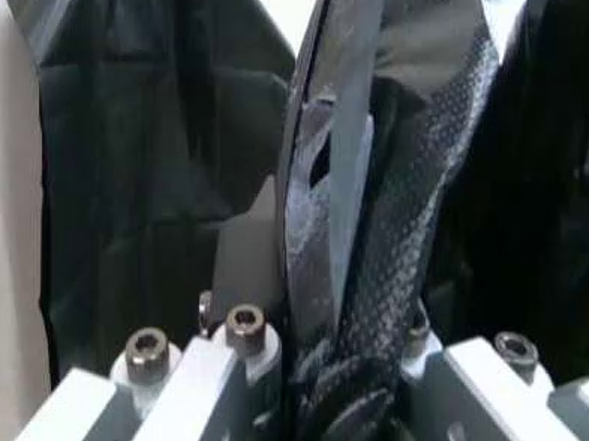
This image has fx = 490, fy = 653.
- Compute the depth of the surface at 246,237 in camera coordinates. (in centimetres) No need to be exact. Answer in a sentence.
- It's about 11 centimetres away.
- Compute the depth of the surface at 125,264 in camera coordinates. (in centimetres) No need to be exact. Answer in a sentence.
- It's about 43 centimetres away.
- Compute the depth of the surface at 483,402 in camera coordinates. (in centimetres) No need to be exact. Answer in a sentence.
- It's about 7 centimetres away.
